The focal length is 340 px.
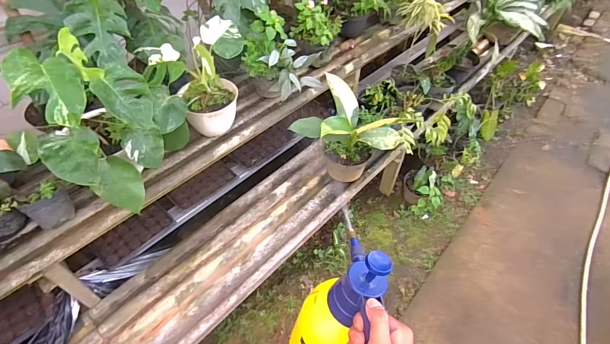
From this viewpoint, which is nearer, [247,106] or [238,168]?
[247,106]

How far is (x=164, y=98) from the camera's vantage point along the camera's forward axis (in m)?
1.012

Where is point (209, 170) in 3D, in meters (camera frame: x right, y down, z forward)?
(-0.415, -0.006, 1.465)

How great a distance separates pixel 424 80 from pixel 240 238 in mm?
1190

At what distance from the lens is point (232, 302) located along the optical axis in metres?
1.164

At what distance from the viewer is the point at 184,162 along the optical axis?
3.957 feet

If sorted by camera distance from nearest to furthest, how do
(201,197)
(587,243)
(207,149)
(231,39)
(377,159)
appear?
(231,39)
(207,149)
(201,197)
(377,159)
(587,243)

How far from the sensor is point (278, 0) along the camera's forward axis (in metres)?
1.708

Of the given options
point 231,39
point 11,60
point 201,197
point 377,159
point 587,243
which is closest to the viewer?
point 11,60

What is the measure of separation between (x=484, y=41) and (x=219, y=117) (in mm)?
2217

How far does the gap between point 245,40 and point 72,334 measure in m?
1.173

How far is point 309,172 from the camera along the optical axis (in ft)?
5.183

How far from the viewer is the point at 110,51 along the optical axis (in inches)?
39.74

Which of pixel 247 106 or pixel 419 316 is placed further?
pixel 419 316

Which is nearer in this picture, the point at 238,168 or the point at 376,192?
the point at 238,168

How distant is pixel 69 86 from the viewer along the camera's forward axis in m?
0.793

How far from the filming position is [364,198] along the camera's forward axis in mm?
2043

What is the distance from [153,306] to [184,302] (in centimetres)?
10.5

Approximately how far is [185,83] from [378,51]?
3.380 ft

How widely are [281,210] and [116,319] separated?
0.697 m

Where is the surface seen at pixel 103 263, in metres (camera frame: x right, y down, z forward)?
(-0.737, 0.335, 1.226)

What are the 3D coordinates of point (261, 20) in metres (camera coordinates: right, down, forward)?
(-0.162, -0.558, 1.240)

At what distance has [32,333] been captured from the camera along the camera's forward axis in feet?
3.454
